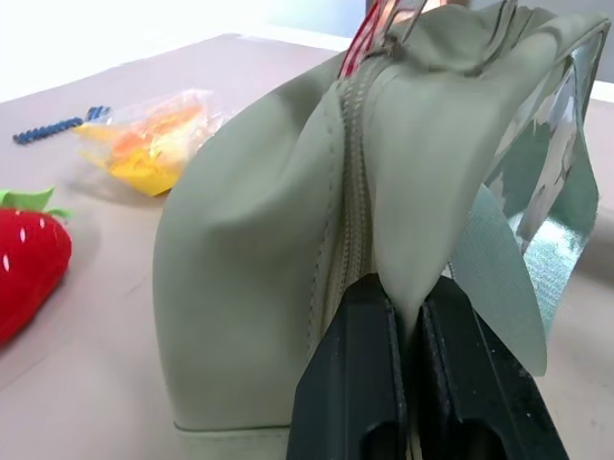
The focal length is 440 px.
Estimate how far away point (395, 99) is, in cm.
8.9
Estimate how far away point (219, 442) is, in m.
0.117
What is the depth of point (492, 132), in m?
0.080
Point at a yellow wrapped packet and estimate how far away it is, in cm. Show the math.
Location: (144, 151)
Edge pixels: (99, 167), (220, 123)
Size in pixels = √((220 − 99)² + (167 − 123)²) = 129 px
Actual size ≈ 9.9 cm
Depth = focal length × actual size ÷ size in pixels = 440 × 9.9 ÷ 129 = 33.8 cm
